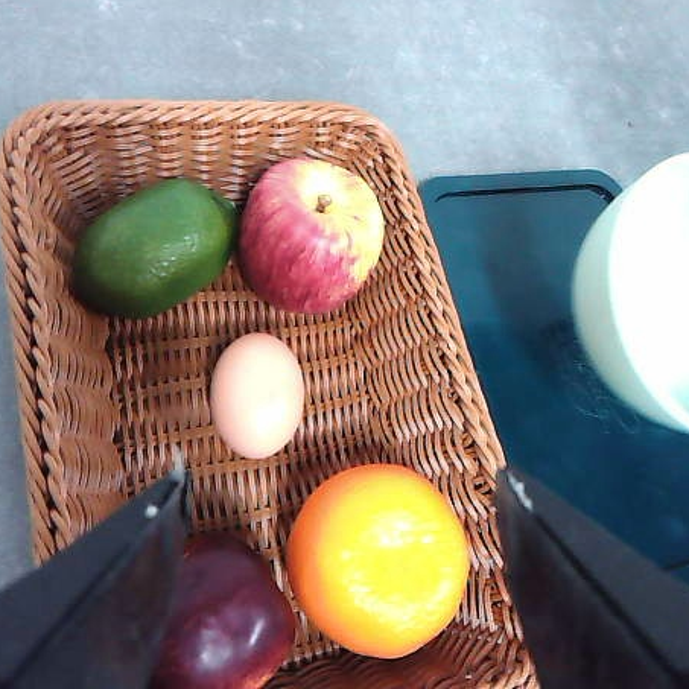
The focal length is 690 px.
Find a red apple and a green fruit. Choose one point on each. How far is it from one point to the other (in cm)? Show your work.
Red apple: pixel (311, 236), depth ≈ 31.6 cm
Green fruit: pixel (158, 247), depth ≈ 30.9 cm
Gap in the image plane ≈ 6.8 cm
Depth gap = 31.6 - 30.9 = 0.7 cm
Total distance = sqrt(gap in the image plane^2 + depth gap^2) = sqrt(6.8^2 + 0.7^2) = 6.8 cm
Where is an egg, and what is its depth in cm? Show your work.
Location: (257, 377)
Edge pixels: (257, 333), (257, 458)
Size in the image = 458 - 333 = 125 px
Actual size ≈ 5.9 cm
Depth = focal length * actual size / size in the image = 690 * 5.9 / 125 = 32.6 cm
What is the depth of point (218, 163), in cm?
36.5
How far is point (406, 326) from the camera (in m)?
0.358
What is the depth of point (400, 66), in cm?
48.6
